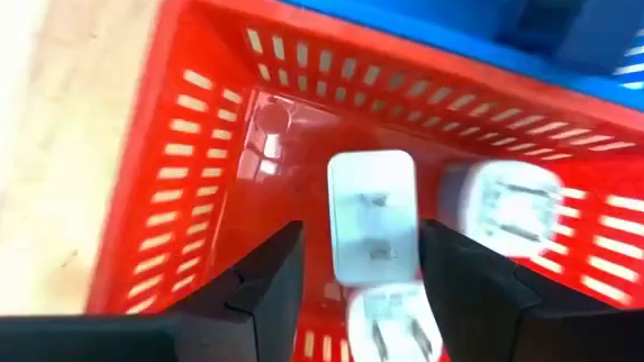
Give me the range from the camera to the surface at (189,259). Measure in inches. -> Approx. 5.4 inches.
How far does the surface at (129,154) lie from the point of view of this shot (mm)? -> Approx. 92 millimetres.
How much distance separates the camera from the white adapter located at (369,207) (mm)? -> Approx. 101 millimetres.
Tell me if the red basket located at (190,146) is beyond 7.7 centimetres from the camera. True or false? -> True.
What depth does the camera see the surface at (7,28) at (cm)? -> Approx. 14.6 centimetres.
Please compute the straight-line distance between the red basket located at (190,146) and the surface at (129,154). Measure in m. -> Approx. 0.024 metres.
